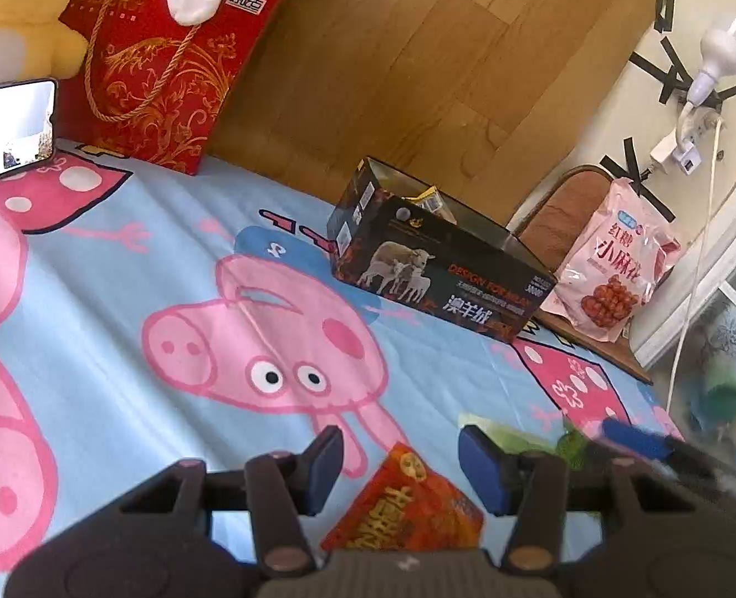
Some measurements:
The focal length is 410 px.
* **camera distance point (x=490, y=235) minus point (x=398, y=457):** 9.5 in.
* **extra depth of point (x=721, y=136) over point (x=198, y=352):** 12.0 in.
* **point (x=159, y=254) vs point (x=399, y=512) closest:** Point (x=399, y=512).
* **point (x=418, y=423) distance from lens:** 9.6 in.
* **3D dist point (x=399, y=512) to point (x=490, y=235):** 13.8 in.
